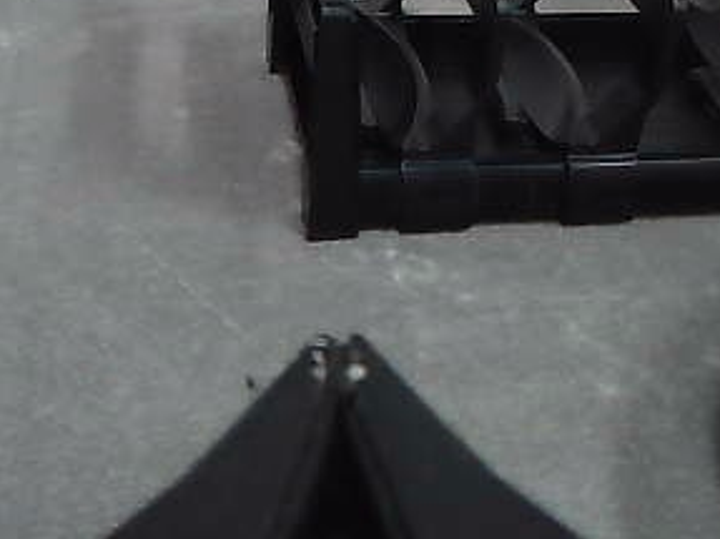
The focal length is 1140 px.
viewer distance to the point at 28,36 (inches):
16.9
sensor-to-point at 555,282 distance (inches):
13.4
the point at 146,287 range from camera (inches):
12.7
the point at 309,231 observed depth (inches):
13.5
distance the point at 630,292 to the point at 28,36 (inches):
9.6
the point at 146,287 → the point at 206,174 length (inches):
2.3
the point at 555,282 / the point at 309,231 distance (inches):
2.9
